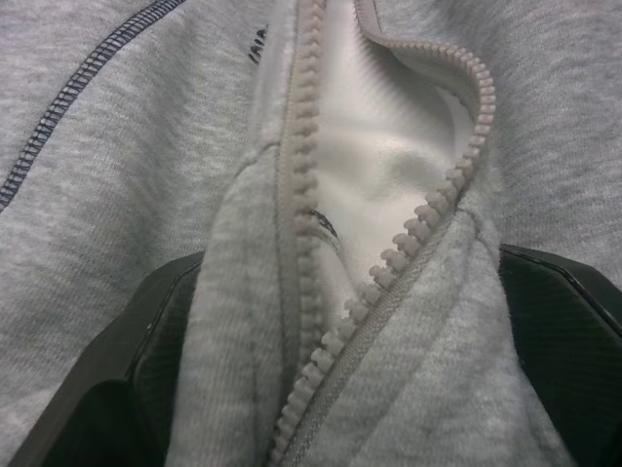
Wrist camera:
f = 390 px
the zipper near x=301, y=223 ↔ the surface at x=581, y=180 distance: 0.074 m
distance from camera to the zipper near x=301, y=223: 0.063 m
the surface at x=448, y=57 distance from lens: 0.083 m
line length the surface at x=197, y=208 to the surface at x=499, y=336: 0.074 m
